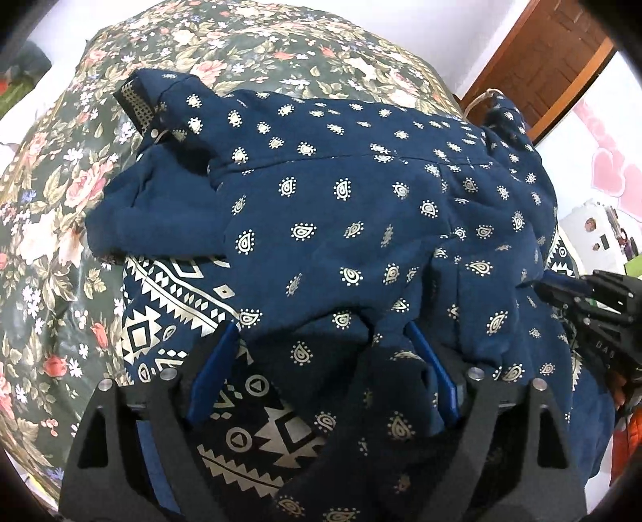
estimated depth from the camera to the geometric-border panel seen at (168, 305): 12.4 cm.
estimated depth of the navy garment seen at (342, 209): 11.8 cm.
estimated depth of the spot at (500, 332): 10.2 cm.
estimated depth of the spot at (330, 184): 12.3 cm.
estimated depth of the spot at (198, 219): 13.2 cm.
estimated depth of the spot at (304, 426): 8.9 cm.
